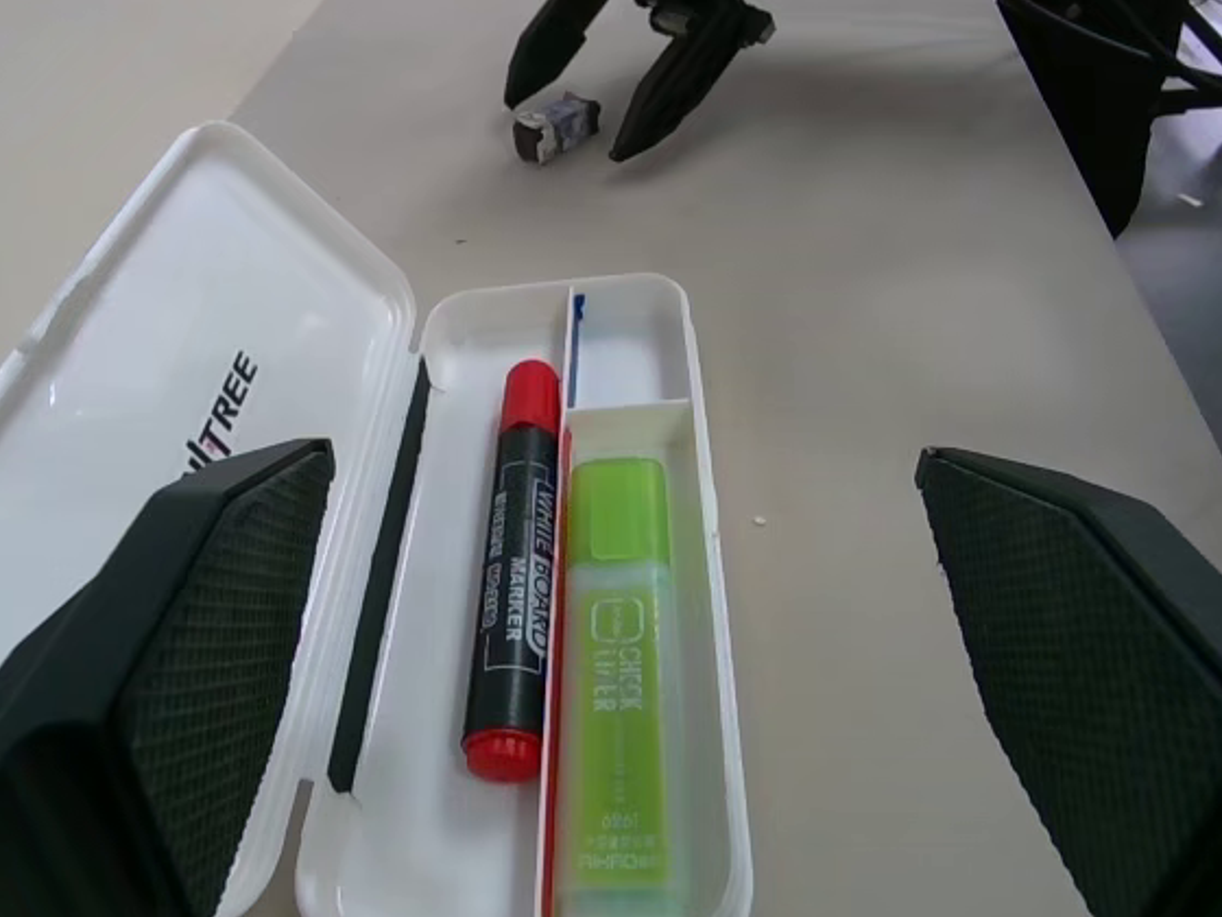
Looking at the picture, what's the actual width of the red marker at column 509, row 568 (m)? Reply in plain English. Answer: It's about 0.02 meters across.
what's the real distance the red marker at column 509, row 568 to the lime-green highlighter at column 625, row 684
Use m. Reply in plain English. Answer: Just about 0.04 meters.
